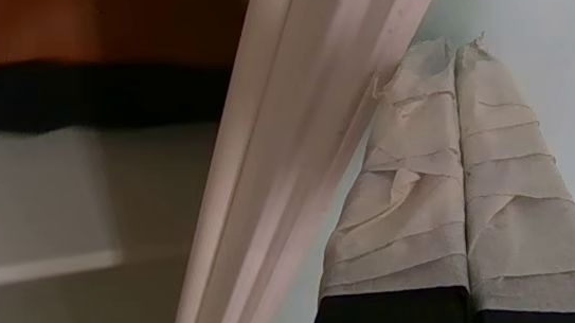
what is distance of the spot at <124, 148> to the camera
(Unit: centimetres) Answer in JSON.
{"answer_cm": 43.3}
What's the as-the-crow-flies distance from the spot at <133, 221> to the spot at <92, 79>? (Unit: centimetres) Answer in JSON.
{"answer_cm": 8.7}
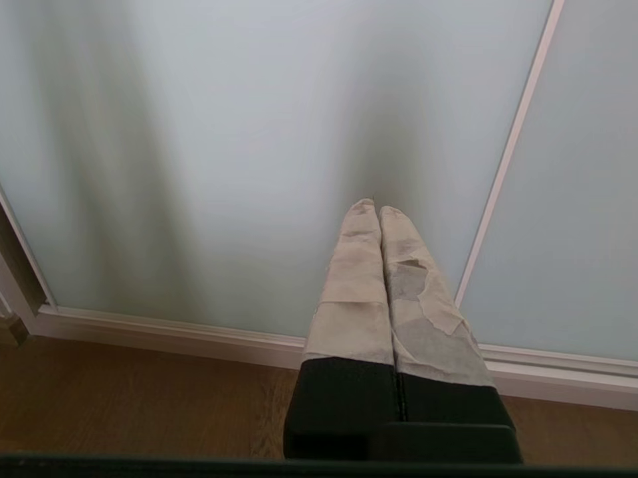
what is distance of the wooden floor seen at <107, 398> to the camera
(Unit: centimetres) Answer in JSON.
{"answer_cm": 87.8}
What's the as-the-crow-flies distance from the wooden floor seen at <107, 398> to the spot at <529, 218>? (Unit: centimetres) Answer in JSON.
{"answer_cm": 86.5}
